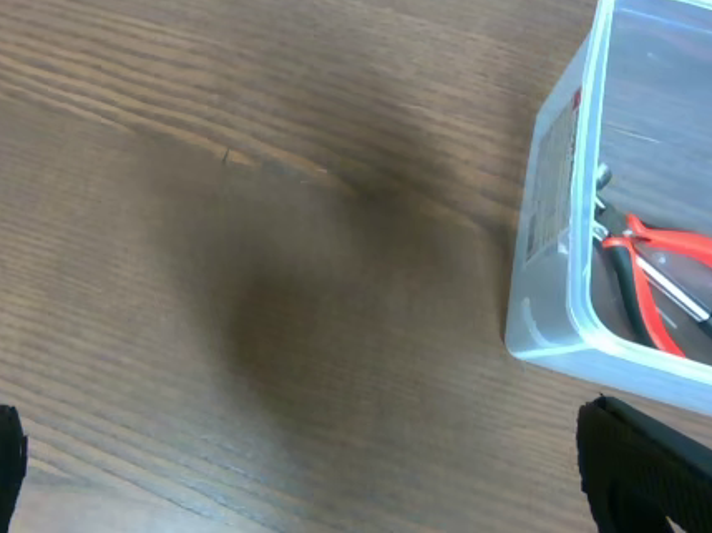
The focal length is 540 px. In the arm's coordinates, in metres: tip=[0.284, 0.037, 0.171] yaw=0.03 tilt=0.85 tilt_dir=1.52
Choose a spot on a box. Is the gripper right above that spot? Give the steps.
Box: pixel (696, 102)
Going straight down, the gripper lands at: (281, 443)
Gap right in the image: about 0.244 m
Gap up in the image: about 0.193 m
Image right, in the arm's axes = (cos(yaw), sin(yaw)) = (cos(0.03), sin(0.03)) = (1.000, 0.030)
Image up, in the arm's axes = (-sin(yaw), cos(yaw)) = (-0.030, 1.000)
Move = gap right * image right + gap up * image up = 0.244 * (1.000, 0.030) + 0.193 * (-0.030, 1.000) = (0.238, 0.200) m
New position = tip + move = (0.284, 0.037) + (0.238, 0.200) = (0.522, 0.237) m
Distance to move = sqrt(0.238^2 + 0.200^2) = 0.311 m
Lined up (within 0.02 m)? 0.311 >= 0.02, so no
